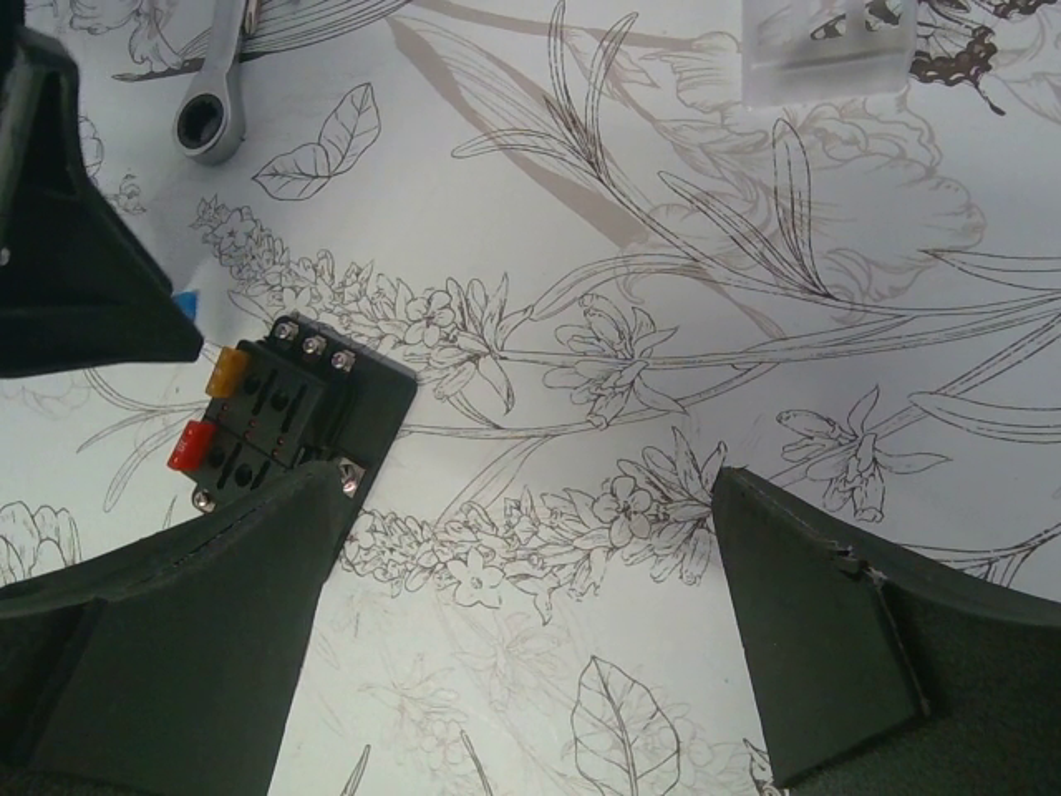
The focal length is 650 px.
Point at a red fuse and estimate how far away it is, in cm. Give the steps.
Pixel: (193, 443)
Edge pixels: (181, 469), (204, 422)
Span in the image = sqrt((204 - 181)^2 + (469 - 422)^2) = 52 px
Real span: about 1.9 cm
Distance = focal length * real span / span in the image = 650 * 1.9 / 52 = 23.8 cm
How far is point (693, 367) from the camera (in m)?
0.211
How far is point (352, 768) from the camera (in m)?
0.227
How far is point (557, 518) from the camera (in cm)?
21.8
